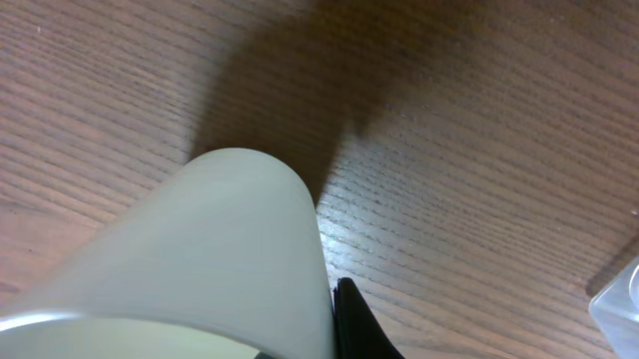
**what is distance of the spot at pixel <412, 166> to the camera**
12.4 centimetres

**Estimate how far from the lens the spot at pixel <403, 128> is.**
11.7 centimetres

**What's the distance from my viewpoint to the spot at pixel <405, 28>?**
10.2 centimetres

**In this picture, how far from the camera is the spot at pixel <586, 131>?**
11.3 centimetres

